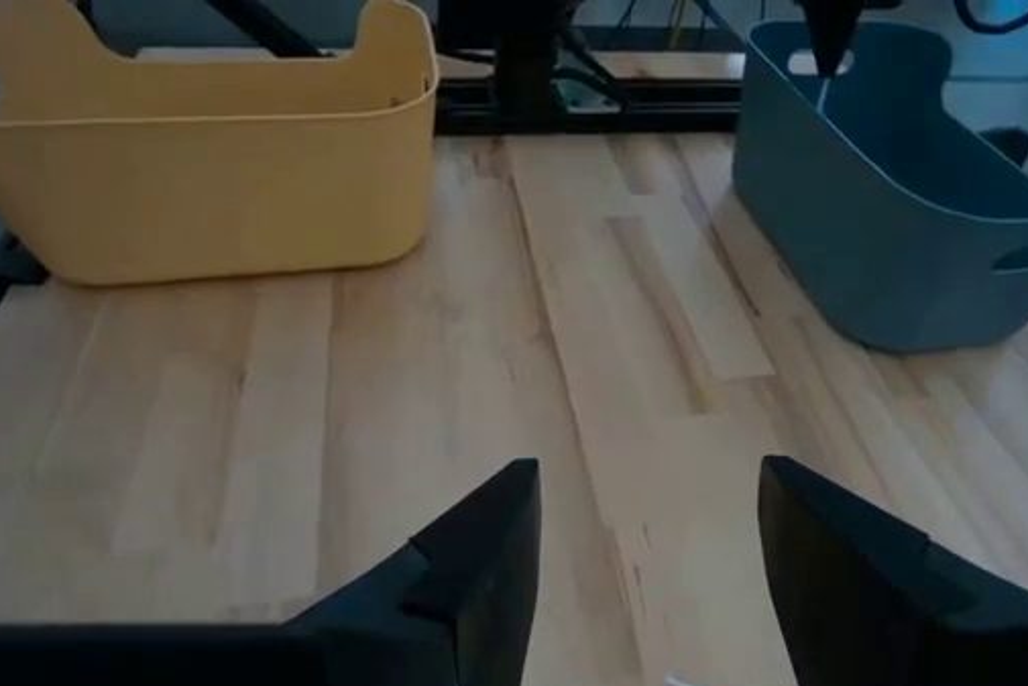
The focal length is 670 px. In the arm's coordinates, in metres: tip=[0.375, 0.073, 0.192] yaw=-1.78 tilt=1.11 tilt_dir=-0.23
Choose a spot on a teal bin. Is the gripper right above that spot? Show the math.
Teal bin: at (929, 245)
Going straight down, the gripper lands: below the image
Error right in the image ≈ 0.192 m
Error up in the image ≈ 0.241 m
Image right, in the arm's axes = (cos(yaw), sin(yaw)) = (cos(-1.78), sin(-1.78)) = (-0.208, -0.978)
Image up, in the arm's axes = (-sin(yaw), cos(yaw)) = (0.978, -0.208)
Move = error right × image right + error up × image up = 0.192 × (-0.208, -0.978) + 0.241 × (0.978, -0.208) = (0.196, -0.238) m
Target = tip + move = (0.375, 0.073) + (0.196, -0.238) = (0.571, -0.165) m
Length of the move = √(0.196² + (-0.238)²) = 0.308 m
Lined up (within 0.02 m)? 0.308 ≥ 0.02, so no
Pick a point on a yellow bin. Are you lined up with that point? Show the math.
Yellow bin: at (161, 169)
Going straight down, the gripper lands: below the image
Error right in the image ≈ -0.230 m
Error up in the image ≈ 0.260 m
Image right, in the arm's axes = (cos(yaw), sin(yaw)) = (cos(-1.78), sin(-1.78)) = (-0.208, -0.978)
Image up, in the arm's axes = (-sin(yaw), cos(yaw)) = (0.978, -0.208)
Move = error right × image right + error up × image up = -0.230 × (-0.208, -0.978) + 0.260 × (0.978, -0.208) = (0.302, 0.171) m
Target = tip + move = (0.375, 0.073) + (0.302, 0.171) = (0.677, 0.244) m
Length of the move = √(0.302² + 0.171²) = 0.347 m
Lined up (within 0.02 m)? 0.347 ≥ 0.02, so no
